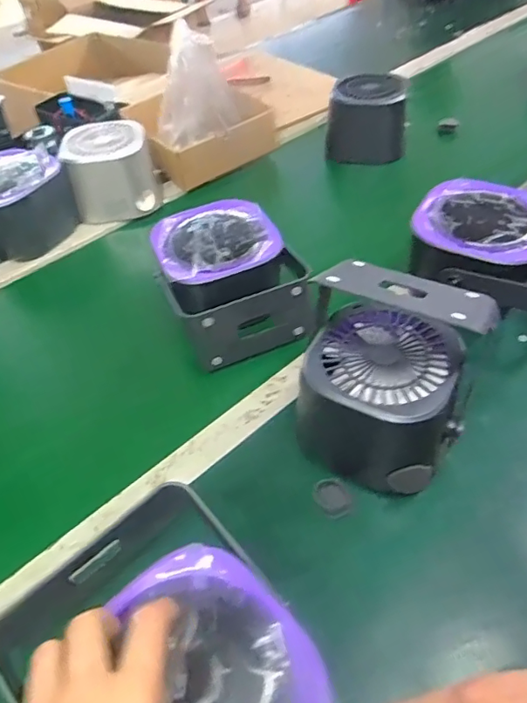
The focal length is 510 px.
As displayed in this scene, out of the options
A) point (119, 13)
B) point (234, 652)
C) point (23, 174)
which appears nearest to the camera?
point (234, 652)

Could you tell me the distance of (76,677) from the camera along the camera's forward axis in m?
0.239

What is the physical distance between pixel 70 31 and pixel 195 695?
2788mm

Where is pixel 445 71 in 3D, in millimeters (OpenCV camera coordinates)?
(653, -1007, 1815)

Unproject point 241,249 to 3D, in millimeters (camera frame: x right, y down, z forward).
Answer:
(-25, -117, 578)

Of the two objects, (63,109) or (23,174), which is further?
(63,109)

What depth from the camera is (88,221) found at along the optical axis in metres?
0.785

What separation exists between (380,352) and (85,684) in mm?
314

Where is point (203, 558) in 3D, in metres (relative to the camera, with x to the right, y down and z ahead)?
(-0.039, 0.136, 0.332)

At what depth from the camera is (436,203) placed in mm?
567

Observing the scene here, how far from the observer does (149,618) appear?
0.875ft

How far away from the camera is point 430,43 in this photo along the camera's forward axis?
1657mm

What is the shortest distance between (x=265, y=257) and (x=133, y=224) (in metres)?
0.370

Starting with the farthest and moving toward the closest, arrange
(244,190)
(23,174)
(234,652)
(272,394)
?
(244,190) > (23,174) > (272,394) > (234,652)

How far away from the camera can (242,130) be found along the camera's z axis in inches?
32.31

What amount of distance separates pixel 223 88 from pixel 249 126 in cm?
7.7

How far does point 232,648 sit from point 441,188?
1.739 feet

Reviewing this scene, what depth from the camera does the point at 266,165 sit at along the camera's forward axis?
0.881 metres

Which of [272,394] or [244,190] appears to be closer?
[272,394]

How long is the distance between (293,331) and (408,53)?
1608 millimetres

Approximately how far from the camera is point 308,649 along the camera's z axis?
297 mm

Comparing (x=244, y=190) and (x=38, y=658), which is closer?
(x=38, y=658)

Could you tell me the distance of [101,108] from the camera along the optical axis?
968 mm
